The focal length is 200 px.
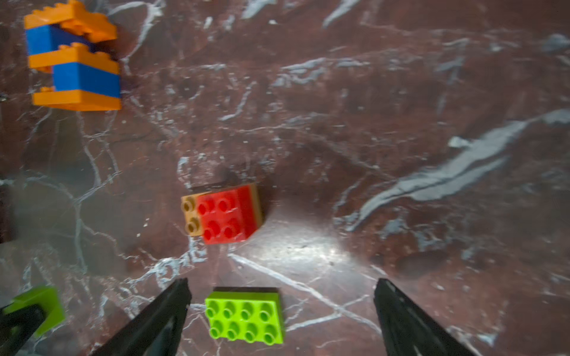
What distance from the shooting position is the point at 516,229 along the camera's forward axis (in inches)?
4.20

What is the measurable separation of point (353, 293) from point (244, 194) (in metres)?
0.098

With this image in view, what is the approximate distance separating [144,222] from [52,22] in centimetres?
16.7

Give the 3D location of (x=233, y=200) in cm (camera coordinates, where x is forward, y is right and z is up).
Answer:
(12.6, -2.9, -1.5)

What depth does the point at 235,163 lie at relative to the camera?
15.6 cm

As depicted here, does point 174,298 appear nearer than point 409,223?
Yes

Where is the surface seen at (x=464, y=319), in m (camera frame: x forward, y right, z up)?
(0.119, 0.109, -0.080)

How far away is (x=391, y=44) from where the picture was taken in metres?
0.115

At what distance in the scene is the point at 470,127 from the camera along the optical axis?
0.108 meters

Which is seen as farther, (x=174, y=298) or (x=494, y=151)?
(x=494, y=151)

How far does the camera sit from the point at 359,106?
12.4cm

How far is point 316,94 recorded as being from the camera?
131 millimetres

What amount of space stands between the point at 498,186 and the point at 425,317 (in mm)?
87

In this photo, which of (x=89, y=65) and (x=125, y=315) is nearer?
(x=89, y=65)

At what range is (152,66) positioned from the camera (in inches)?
6.72

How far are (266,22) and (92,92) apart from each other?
0.152 meters

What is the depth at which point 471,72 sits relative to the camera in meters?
0.105
